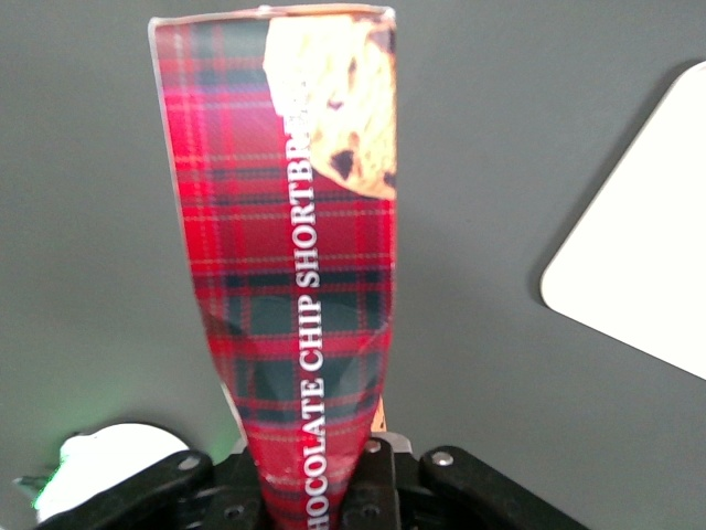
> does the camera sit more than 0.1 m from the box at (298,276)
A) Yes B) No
B)
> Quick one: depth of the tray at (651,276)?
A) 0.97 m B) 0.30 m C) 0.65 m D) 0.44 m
D)
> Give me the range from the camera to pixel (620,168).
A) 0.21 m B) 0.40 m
B)
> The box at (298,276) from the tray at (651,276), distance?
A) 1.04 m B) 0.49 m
B)
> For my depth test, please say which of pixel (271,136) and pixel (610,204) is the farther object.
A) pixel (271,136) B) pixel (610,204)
B)
